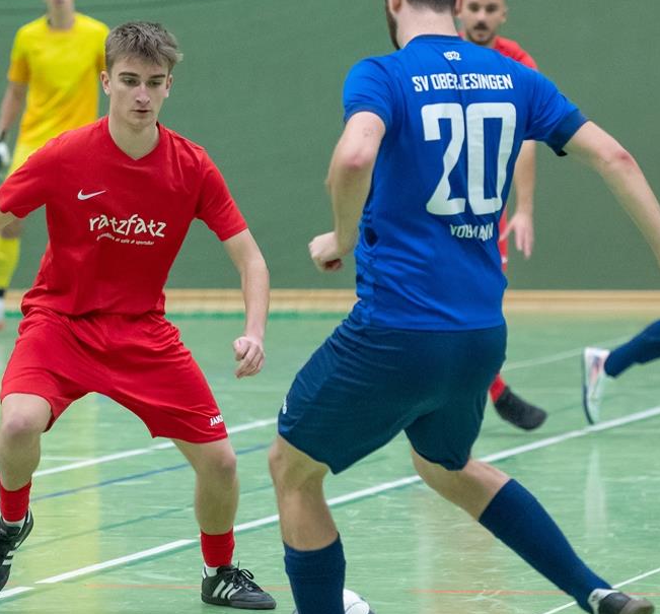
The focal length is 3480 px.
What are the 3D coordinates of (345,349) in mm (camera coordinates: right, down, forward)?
(39, 108, 8828)

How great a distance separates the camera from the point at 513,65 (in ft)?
29.9

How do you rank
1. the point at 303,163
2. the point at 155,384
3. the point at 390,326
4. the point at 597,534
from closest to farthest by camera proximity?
the point at 390,326
the point at 155,384
the point at 597,534
the point at 303,163

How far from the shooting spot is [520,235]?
696 inches

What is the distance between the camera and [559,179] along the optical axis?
29.9 m

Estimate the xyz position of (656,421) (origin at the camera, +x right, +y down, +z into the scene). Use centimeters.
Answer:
(177, 62, 1891)

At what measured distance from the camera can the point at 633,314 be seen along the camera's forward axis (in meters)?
28.8

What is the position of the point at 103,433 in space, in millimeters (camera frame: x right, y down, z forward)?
(-1195, 670, 18415)

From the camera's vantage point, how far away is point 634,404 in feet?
66.2

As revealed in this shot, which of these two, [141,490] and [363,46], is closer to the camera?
[141,490]

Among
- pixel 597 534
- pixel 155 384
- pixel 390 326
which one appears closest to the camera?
pixel 390 326

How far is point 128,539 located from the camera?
13314 mm

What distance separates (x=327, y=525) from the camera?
912 cm

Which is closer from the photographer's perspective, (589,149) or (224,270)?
(589,149)

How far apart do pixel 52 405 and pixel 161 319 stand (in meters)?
0.69

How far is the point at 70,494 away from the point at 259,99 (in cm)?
1456

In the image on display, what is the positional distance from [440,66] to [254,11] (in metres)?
20.7

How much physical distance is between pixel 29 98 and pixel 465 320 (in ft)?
56.4

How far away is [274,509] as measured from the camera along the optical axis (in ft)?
47.5

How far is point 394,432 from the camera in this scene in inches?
355

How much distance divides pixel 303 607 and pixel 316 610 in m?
0.06

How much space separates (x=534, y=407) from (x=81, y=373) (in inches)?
278

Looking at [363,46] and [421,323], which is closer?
[421,323]
